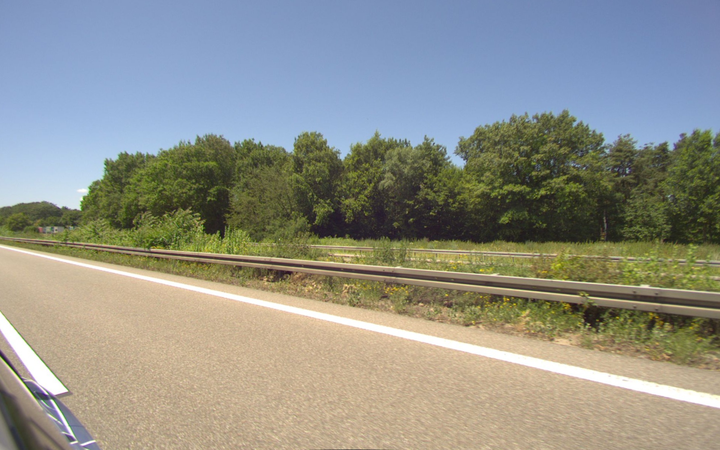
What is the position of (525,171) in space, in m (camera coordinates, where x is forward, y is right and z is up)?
(48.95, 22.40, 6.68)

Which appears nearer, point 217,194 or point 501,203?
point 501,203

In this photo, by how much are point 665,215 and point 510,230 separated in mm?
25650

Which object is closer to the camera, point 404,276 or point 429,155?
point 404,276

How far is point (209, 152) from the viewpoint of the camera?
59969mm

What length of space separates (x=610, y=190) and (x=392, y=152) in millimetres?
32681

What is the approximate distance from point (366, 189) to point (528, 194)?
73.6ft

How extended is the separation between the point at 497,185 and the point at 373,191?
57.1ft

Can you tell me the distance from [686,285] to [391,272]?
4385 mm

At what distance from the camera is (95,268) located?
1433cm

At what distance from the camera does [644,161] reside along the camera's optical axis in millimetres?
54753

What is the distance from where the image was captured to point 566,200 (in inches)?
2037

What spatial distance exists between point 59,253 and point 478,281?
1049 inches

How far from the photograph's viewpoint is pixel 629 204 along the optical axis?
55766 millimetres

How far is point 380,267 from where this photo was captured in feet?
24.3

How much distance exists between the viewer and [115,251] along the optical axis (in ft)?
58.7

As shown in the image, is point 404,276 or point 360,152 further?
point 360,152

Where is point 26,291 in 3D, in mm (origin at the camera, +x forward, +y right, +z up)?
(9047, -7943, -1583)

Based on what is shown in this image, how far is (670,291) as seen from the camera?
4535 mm

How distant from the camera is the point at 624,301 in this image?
4892mm

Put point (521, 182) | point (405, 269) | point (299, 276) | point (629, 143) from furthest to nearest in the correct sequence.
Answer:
point (629, 143), point (521, 182), point (299, 276), point (405, 269)

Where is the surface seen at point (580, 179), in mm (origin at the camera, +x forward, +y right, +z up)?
(49555, 29922, 5662)

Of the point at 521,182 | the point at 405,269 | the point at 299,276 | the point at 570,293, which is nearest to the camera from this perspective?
the point at 570,293
